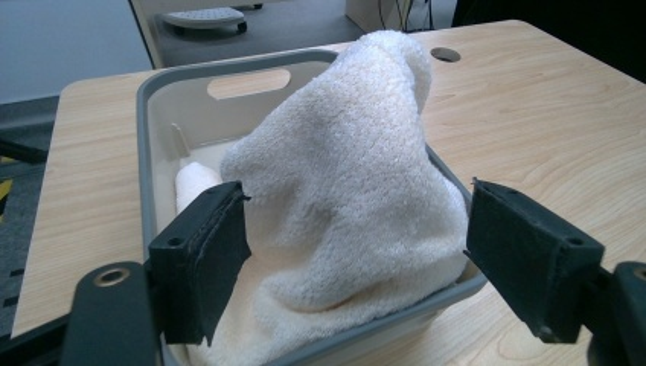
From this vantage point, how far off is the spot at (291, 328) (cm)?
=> 15.2
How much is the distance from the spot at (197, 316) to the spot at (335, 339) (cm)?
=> 9.6
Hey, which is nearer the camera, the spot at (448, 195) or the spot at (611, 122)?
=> spot at (448, 195)
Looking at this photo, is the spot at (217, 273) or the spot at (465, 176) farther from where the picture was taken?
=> spot at (465, 176)
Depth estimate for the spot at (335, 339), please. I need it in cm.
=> 14.8
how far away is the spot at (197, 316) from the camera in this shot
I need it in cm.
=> 6.8
